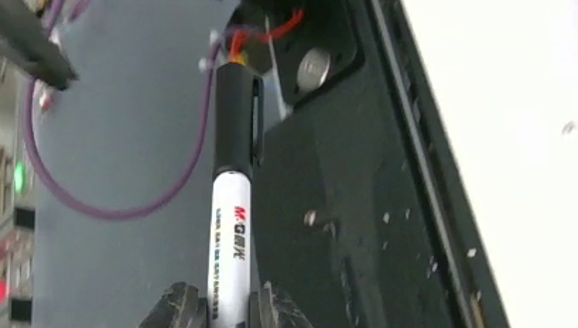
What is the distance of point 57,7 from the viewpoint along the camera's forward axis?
858 millimetres

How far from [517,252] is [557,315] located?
0.119 feet

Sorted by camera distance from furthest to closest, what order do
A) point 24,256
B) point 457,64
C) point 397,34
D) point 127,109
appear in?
1. point 24,256
2. point 127,109
3. point 397,34
4. point 457,64

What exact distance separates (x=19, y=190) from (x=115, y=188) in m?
0.281

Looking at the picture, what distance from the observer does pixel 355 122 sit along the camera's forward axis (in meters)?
0.411

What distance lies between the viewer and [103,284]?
1.928 feet

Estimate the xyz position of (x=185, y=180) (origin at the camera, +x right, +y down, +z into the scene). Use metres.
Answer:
(-0.091, 0.015, 0.532)

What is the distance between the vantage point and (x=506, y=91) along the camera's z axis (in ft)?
1.126

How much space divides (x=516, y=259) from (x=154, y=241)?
33.0 centimetres

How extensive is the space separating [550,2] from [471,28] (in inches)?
1.76

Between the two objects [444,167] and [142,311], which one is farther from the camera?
[142,311]

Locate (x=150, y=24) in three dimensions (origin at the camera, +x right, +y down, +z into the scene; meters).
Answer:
(-0.149, -0.148, 0.662)

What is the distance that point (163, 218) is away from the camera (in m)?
0.545

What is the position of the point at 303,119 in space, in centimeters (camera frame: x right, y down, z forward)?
(0.9, -3.1, 44.6)

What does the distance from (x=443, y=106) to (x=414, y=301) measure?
0.374 feet

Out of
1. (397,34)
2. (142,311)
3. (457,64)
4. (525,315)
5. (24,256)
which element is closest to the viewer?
(525,315)

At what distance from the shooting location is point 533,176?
0.317 m

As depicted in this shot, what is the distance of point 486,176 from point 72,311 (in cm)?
45.9

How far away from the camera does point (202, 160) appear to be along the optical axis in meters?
0.522

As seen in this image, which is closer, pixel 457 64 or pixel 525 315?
pixel 525 315

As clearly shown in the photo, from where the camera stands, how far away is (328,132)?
1.392ft

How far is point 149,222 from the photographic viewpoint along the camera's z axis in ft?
1.833

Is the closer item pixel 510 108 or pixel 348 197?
pixel 510 108
